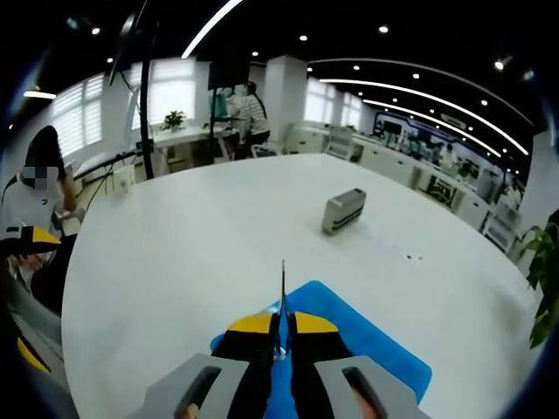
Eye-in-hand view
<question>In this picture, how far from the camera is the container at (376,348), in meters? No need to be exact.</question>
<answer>0.13m</answer>
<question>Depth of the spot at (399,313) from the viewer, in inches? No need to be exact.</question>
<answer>8in</answer>
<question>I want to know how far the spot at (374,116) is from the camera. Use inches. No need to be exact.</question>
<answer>193in</answer>
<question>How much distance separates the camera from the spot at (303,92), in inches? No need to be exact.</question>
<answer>141in</answer>
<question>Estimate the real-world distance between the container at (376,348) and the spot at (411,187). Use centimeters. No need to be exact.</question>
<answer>280cm</answer>
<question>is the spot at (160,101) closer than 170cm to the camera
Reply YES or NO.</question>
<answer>NO</answer>
